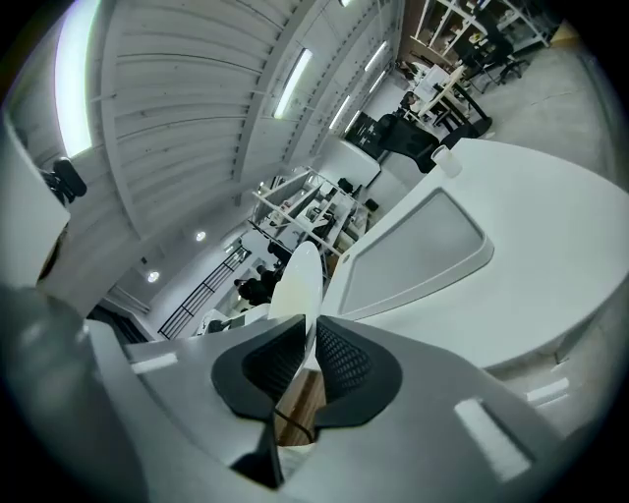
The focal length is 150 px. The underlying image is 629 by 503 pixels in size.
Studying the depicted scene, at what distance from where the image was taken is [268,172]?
295.3 cm

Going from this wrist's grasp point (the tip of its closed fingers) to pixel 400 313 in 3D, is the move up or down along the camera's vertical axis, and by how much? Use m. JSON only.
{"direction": "down", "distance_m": 0.061}

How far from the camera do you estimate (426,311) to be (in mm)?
171

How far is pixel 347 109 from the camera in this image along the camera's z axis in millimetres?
3346

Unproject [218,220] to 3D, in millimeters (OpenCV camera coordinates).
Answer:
(-4700, -1216, 6471)

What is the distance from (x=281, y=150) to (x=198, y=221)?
536.5 centimetres

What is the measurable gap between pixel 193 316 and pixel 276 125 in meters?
7.015

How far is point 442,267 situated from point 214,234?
7.740 meters

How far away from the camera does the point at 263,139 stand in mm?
2316

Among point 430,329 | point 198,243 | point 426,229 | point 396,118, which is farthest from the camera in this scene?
point 198,243

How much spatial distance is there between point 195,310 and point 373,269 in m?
7.153

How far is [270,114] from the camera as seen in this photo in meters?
1.928

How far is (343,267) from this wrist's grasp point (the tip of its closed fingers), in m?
0.529

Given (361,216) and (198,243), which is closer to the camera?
(361,216)

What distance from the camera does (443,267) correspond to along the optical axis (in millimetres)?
174

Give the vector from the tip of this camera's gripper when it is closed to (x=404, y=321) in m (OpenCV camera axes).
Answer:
(0.147, 0.066, 0.088)

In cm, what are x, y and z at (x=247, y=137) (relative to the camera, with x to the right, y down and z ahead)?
(-98.1, -158.3, 176.3)

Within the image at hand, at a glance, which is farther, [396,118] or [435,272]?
[396,118]

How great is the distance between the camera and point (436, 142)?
976 millimetres

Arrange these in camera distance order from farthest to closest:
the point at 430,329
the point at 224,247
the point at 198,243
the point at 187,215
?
the point at 224,247
the point at 198,243
the point at 187,215
the point at 430,329

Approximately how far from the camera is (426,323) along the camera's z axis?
159 mm

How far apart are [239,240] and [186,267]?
295.4cm

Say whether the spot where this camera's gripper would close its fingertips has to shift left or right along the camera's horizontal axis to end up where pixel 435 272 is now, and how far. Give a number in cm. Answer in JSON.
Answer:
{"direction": "right", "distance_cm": 18.9}

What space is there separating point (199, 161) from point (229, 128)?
23.77 inches

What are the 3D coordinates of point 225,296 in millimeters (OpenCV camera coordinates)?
(-3970, 2283, 5834)

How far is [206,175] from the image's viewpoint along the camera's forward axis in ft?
5.774

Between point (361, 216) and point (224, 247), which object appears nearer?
point (361, 216)
